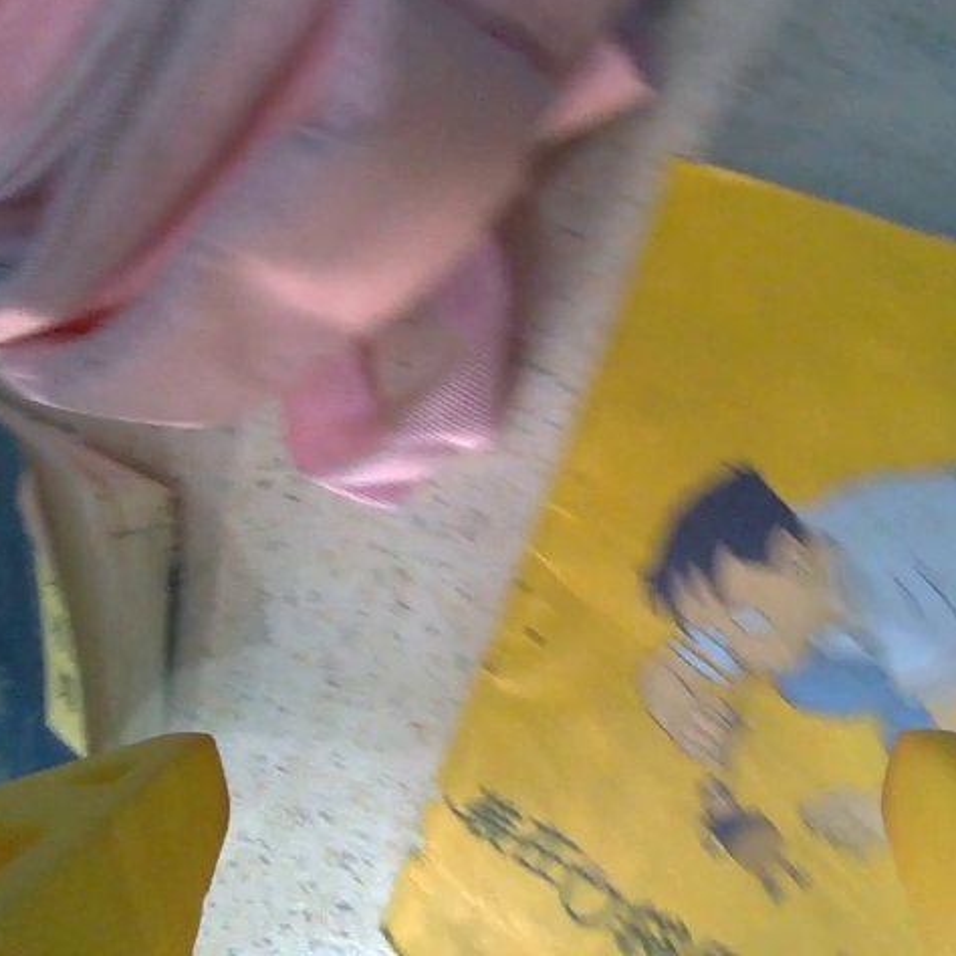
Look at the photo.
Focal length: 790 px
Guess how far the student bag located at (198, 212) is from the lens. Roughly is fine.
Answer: 13 centimeters.
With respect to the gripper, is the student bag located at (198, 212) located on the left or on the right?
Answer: Left.
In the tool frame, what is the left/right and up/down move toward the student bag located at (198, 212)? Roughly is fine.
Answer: Left by 6 centimeters, up by 5 centimeters.
